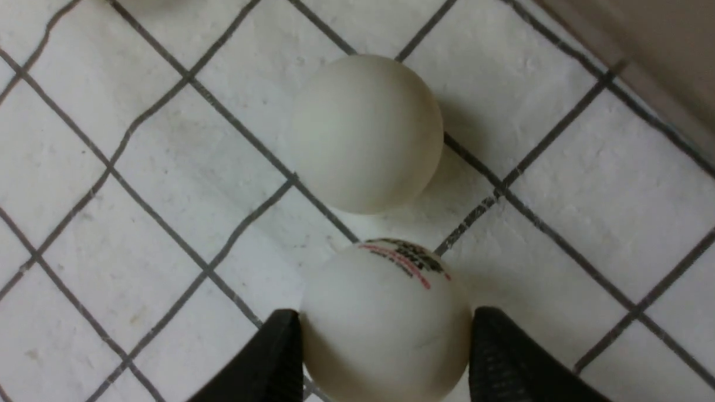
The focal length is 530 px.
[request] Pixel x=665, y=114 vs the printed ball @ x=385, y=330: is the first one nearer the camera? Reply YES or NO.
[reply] NO
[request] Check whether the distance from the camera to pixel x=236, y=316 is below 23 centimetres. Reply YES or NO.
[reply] YES
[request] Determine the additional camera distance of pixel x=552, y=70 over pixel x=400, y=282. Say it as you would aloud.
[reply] four centimetres
